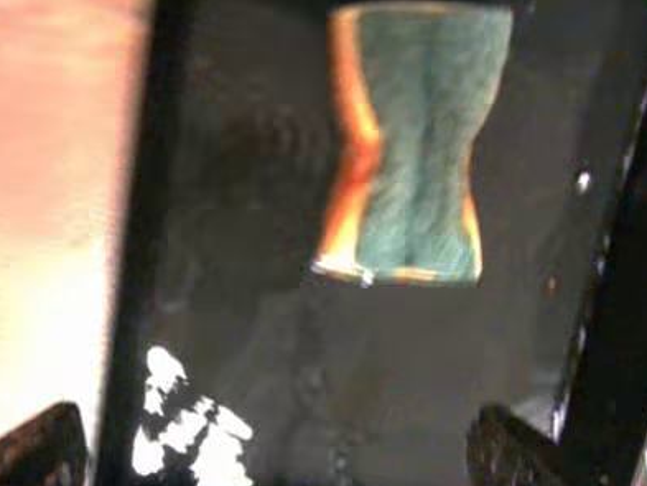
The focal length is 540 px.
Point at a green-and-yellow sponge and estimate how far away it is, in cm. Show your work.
Location: (414, 144)
Edge pixels: (401, 282), (423, 1)
Span in the image = √((423 - 401)² + (282 - 1)²) = 282 px
Actual span ≈ 8.7 cm
Depth = focal length × actual span / span in the image = 540 × 8.7 / 282 = 16.7 cm
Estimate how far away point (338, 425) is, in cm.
21.4
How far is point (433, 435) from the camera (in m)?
0.218
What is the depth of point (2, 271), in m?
0.195
